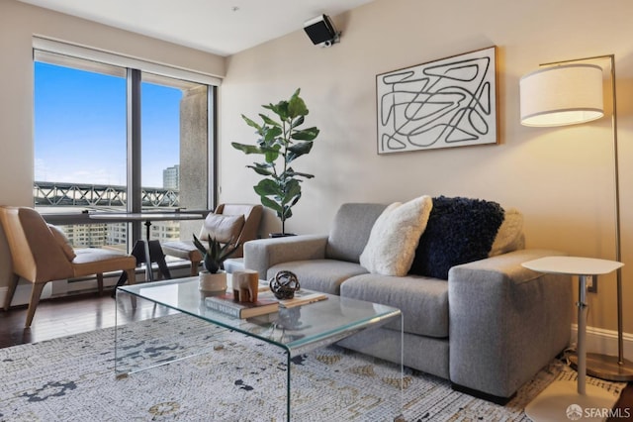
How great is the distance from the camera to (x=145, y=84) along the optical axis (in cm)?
452

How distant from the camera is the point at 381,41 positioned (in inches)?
132

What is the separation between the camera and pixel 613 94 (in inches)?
85.7

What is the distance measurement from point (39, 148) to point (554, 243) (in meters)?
4.26

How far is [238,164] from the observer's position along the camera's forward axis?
4.71m

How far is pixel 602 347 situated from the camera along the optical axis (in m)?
2.35

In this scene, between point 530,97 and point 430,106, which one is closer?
point 530,97

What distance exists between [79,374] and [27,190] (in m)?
2.18

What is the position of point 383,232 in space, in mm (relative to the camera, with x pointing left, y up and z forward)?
(-403, -128, 2520)

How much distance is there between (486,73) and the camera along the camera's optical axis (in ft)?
8.94

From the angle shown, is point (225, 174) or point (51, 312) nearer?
point (51, 312)

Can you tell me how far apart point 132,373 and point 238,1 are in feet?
9.52

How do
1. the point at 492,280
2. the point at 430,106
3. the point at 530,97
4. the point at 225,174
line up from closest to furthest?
the point at 492,280 < the point at 530,97 < the point at 430,106 < the point at 225,174

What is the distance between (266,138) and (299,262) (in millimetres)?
1322

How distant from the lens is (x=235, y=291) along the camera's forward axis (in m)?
1.79

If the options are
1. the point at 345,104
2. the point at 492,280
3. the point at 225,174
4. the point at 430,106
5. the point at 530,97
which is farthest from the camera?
the point at 225,174

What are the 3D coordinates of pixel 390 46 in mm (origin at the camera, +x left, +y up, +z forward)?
(-581, 1298, 3287)

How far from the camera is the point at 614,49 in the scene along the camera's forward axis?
2287 mm

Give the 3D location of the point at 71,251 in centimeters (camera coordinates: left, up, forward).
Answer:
(178, -29, 304)

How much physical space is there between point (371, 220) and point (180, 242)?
6.92 ft

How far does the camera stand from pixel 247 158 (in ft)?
15.1

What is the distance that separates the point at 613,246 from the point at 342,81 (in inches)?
92.7

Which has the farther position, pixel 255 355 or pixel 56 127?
pixel 56 127
